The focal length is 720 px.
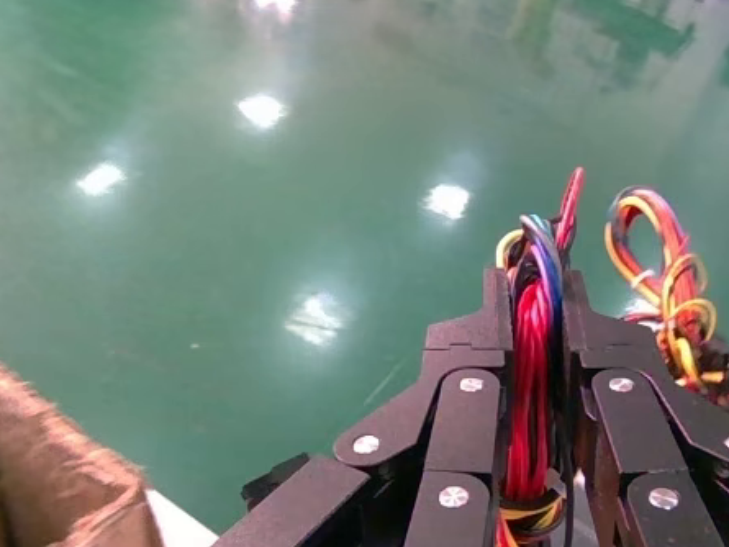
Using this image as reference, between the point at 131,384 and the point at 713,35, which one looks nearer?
the point at 131,384

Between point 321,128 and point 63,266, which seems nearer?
point 63,266

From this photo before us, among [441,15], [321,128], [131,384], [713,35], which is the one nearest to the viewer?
[131,384]

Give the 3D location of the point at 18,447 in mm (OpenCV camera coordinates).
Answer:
(-164, 85, 375)

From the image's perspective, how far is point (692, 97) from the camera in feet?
11.032

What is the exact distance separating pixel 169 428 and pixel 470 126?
5.115 ft

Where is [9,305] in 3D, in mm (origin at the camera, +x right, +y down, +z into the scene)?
(-688, 64, 1539)

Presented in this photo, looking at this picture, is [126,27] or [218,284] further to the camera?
[126,27]

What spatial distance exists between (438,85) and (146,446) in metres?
1.809

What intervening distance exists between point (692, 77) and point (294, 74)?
2.259 meters

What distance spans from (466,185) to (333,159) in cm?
40.9

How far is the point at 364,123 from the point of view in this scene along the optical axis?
234.2 cm

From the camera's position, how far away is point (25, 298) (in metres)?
1.556

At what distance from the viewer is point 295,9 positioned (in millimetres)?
2905

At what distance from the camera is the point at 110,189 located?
1866 mm

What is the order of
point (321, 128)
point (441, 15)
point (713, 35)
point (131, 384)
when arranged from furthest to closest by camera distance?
1. point (713, 35)
2. point (441, 15)
3. point (321, 128)
4. point (131, 384)

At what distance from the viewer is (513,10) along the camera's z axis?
139.60 inches

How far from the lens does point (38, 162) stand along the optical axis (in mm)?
1891

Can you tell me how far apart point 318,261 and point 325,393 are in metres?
0.406

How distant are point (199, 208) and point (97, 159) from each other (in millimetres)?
300

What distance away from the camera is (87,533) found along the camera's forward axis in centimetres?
33.3

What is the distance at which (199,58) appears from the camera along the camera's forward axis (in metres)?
2.431

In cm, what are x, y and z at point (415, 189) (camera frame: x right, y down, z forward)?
(15.6, -24.8, 212.0)
